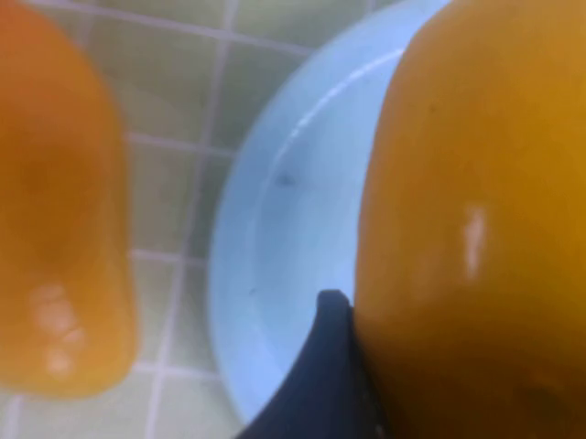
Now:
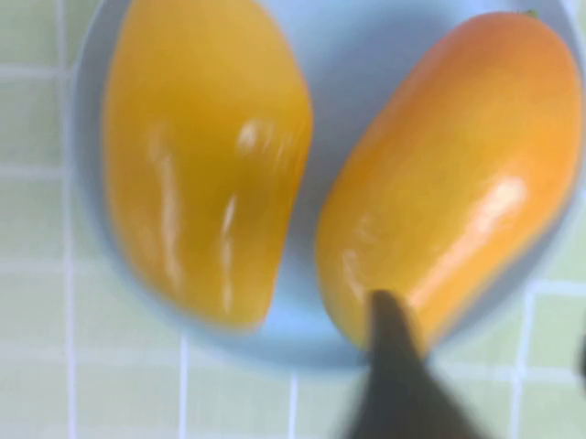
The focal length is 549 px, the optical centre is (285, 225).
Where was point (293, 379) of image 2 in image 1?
out of view
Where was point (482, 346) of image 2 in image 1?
out of view
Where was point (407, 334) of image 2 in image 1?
on the gripper
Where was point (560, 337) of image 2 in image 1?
out of view
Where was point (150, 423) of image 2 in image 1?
out of view
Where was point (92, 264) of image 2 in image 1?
[195, 401]
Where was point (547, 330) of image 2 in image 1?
out of view
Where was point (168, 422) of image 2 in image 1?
out of view
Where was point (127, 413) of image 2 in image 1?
out of view
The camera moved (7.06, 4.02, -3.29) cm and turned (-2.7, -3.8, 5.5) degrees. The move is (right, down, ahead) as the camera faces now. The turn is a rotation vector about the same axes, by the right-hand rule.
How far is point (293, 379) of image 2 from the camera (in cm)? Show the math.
Match in image 1: out of view, so can't triangulate
Depth ≈ 25.1 cm
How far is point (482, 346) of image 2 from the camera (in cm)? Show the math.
Match in image 1: out of view, so can't triangulate
Depth ≈ 24.9 cm
